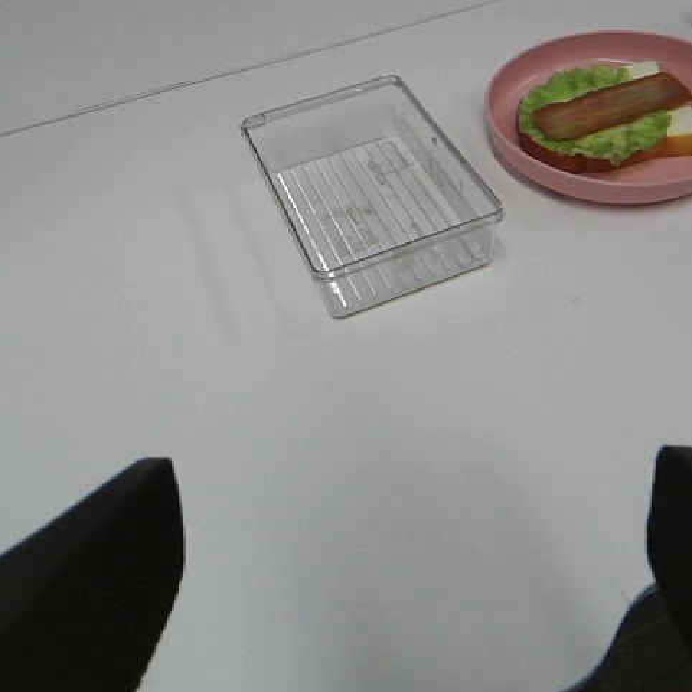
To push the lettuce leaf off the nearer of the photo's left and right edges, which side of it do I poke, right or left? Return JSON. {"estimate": "left"}
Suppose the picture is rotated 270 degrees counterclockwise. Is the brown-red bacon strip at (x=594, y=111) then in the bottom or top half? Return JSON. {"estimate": "bottom"}
